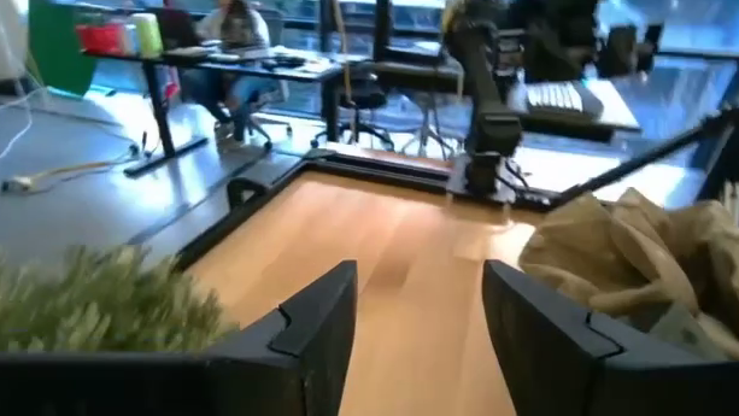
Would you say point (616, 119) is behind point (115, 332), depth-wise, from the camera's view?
yes

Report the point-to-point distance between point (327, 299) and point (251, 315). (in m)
0.424 m

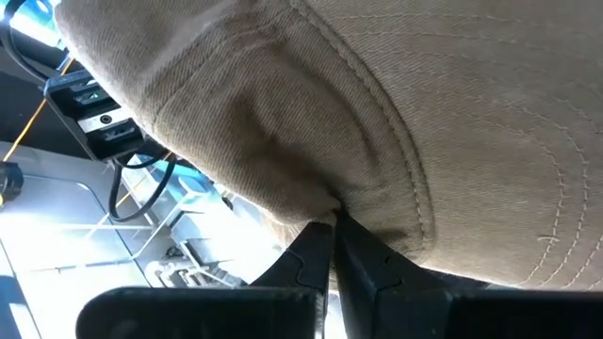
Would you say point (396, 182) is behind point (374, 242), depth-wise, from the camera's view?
yes

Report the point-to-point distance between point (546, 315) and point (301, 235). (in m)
0.056 m

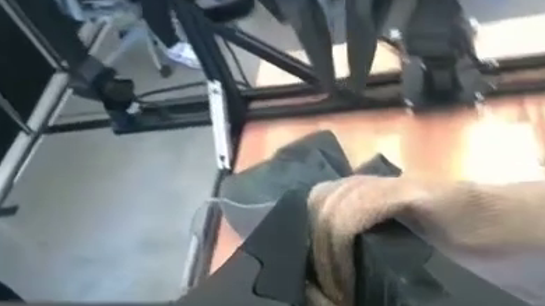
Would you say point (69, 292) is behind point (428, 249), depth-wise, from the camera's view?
yes

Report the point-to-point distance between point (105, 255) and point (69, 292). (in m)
0.187 m

